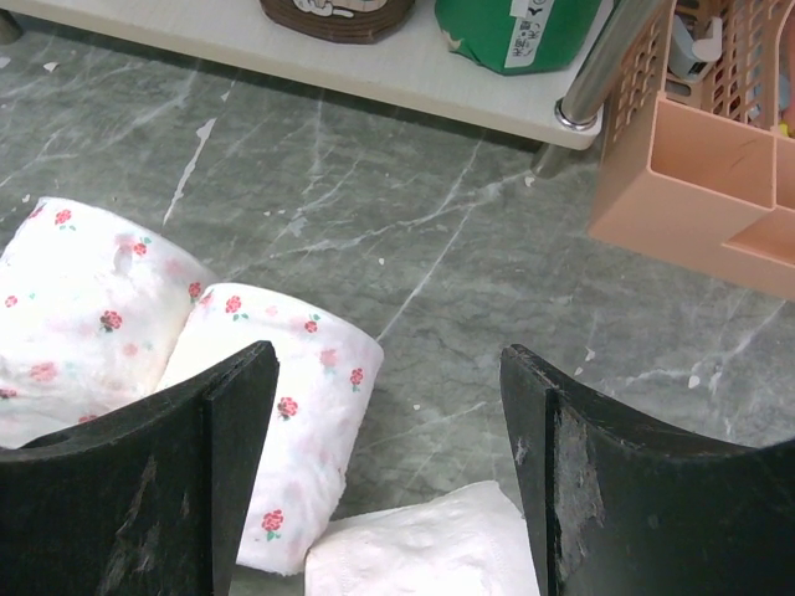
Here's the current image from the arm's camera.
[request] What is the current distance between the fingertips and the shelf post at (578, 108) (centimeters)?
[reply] 25.6 cm
